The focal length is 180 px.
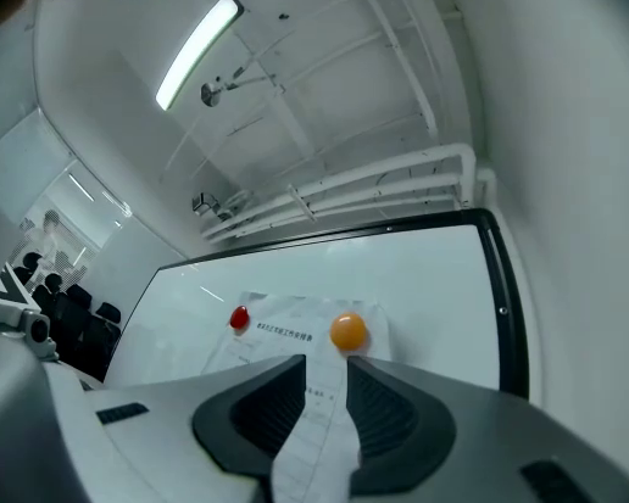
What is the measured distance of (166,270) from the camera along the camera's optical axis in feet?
2.150

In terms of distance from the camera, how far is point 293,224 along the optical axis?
2013mm

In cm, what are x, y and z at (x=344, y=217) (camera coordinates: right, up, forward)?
(27.6, 32.0, 169.6)

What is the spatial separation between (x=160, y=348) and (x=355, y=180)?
1557mm

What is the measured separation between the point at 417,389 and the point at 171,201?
11.017 feet

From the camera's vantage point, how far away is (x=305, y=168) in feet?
7.274

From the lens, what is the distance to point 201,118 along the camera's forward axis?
2077mm

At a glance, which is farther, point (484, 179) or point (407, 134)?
point (407, 134)

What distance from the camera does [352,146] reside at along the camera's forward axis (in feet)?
6.150

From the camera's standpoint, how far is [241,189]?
2.968m

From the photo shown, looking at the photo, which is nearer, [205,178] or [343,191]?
[343,191]

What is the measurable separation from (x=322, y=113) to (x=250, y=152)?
116.5cm

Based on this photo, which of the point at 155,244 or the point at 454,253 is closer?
the point at 454,253

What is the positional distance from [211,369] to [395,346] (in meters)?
0.212

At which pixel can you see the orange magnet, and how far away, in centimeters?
(348, 333), 12.8 centimeters

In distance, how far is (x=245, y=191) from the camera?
2405 millimetres

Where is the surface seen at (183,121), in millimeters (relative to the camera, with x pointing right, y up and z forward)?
(-1939, 1977, 2146)

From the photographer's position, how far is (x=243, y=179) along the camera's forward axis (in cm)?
280.0
